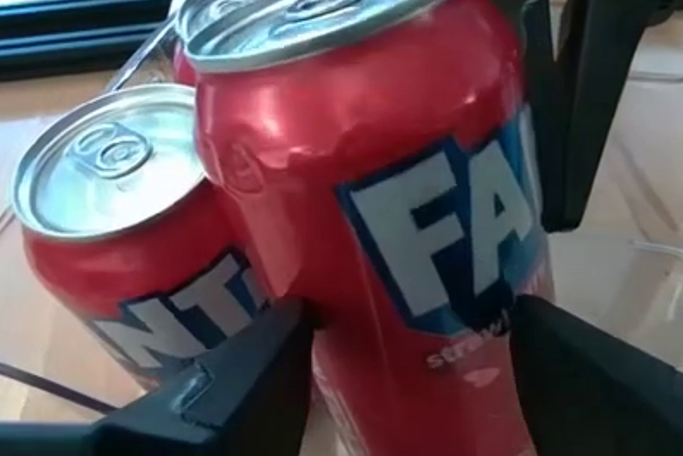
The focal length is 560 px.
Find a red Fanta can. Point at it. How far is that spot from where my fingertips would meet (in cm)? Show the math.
Where the fingertips would meet: pixel (395, 323), depth: about 11.0 cm
Red Fanta can: pixel (367, 148), depth: about 8.5 cm
Ahead = object depth - fingertip depth = 8.5 - 11.0 = -2.5 cm
Right of the fingertips: about -0.7 cm
Down from the fingertips: about -3.1 cm
Distance = sqrt(ahead^2 + right^2 + down^2) = sqrt((-2.5)^2 + (-0.7)^2 + (-3.1)^2) = 4.0 cm
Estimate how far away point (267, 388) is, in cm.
7.4
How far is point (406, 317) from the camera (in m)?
0.099
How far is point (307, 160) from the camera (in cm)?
8.7
